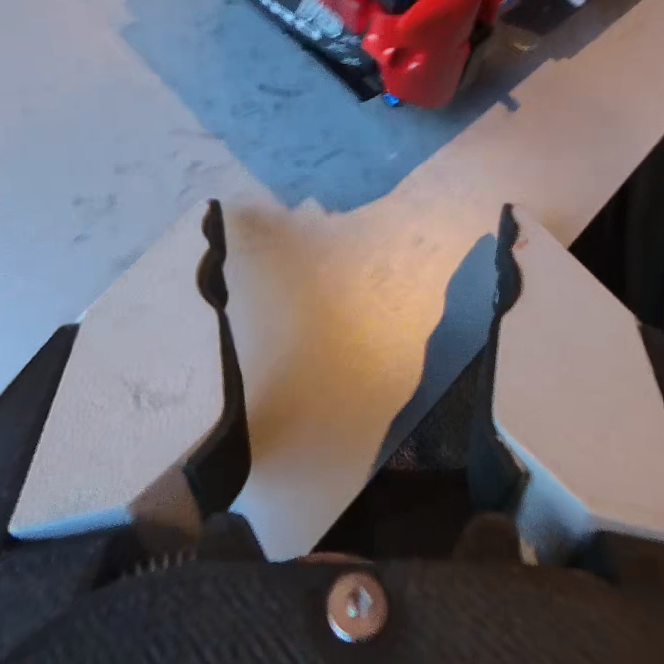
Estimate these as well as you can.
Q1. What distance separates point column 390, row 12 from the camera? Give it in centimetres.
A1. 9.5 centimetres.

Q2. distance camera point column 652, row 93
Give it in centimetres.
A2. 16.5 centimetres.

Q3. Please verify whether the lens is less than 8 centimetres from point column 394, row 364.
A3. No.

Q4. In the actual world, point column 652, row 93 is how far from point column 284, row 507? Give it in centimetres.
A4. 18.3 centimetres.

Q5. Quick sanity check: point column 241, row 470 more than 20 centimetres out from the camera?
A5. No.

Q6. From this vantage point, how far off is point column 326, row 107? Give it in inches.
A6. 6.4 inches.

